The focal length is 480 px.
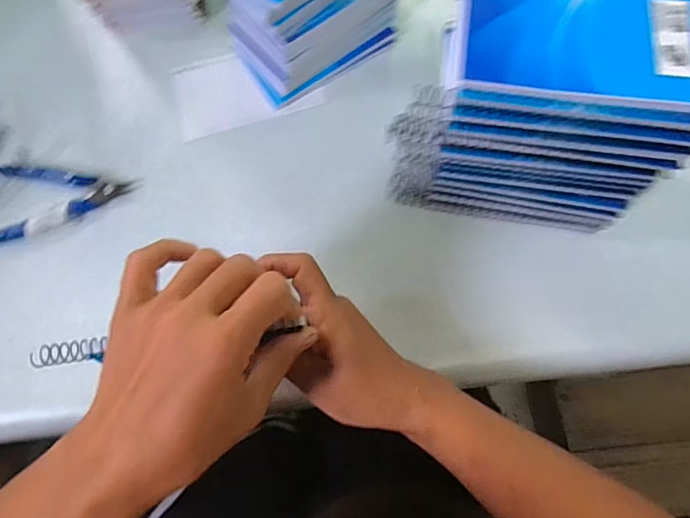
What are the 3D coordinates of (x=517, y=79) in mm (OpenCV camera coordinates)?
(89, -94, 247)

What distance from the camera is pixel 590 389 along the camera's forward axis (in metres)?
0.971

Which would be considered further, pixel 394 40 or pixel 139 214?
pixel 394 40

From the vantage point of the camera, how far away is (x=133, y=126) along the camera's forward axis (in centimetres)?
41.6

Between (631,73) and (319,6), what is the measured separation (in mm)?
219

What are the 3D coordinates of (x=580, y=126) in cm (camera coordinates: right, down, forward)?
(12.5, -7.2, 25.9)

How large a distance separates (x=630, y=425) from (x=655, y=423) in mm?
46

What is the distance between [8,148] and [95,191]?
0.098 m

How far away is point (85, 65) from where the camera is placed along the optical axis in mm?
432

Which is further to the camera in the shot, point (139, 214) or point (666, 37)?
point (139, 214)

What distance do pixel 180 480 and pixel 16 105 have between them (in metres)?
0.385

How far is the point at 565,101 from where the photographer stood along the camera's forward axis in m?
0.250

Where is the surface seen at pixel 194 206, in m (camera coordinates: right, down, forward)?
(-0.127, -0.046, 0.397)

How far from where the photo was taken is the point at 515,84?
24.7cm

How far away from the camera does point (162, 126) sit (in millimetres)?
417

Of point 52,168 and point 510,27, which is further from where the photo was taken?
point 52,168

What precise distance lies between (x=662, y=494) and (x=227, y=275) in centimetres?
105.0

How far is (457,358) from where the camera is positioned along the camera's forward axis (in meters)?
0.369

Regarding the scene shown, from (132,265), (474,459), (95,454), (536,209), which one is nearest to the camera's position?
(95,454)

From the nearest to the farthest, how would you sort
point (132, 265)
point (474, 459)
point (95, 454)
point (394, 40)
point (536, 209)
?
1. point (95, 454)
2. point (132, 265)
3. point (474, 459)
4. point (536, 209)
5. point (394, 40)

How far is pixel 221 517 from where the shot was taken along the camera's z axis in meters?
0.459

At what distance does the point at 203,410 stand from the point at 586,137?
0.236m

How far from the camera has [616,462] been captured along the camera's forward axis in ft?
3.166
